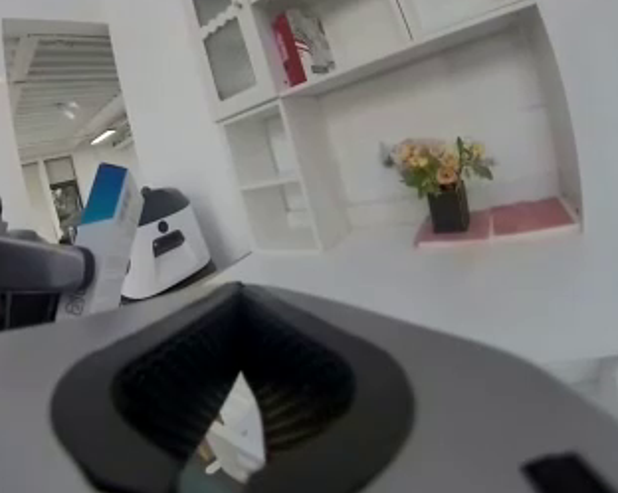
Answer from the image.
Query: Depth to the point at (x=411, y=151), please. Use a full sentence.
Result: The distance between the lens and the point at (x=411, y=151) is 0.686 metres.
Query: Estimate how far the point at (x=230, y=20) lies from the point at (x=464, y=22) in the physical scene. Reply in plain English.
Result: Straight-line distance, the point at (x=464, y=22) to the point at (x=230, y=20): 0.687 metres.
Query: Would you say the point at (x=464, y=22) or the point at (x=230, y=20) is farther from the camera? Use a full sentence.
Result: From the camera's viewpoint, the farther of the point at (x=464, y=22) and the point at (x=230, y=20) is the point at (x=230, y=20).
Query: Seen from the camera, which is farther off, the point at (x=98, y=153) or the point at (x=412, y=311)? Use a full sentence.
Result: In this photo, of the point at (x=98, y=153) and the point at (x=412, y=311), the more distant one is the point at (x=98, y=153).
